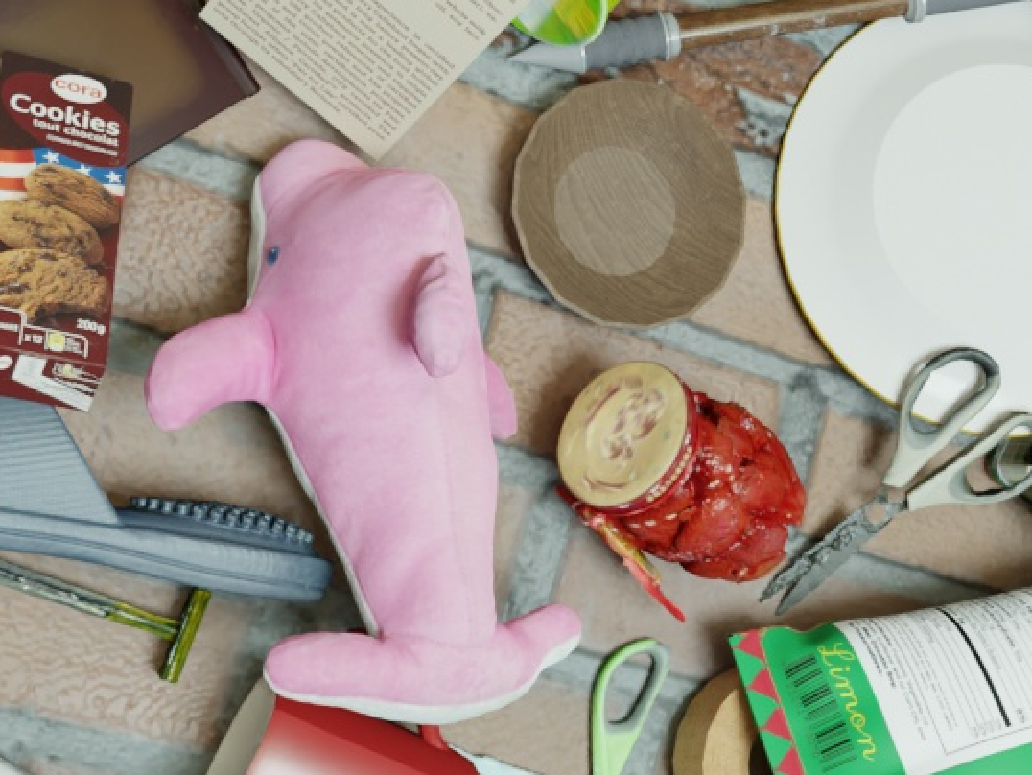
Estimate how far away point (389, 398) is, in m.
0.65
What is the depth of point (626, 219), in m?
0.81
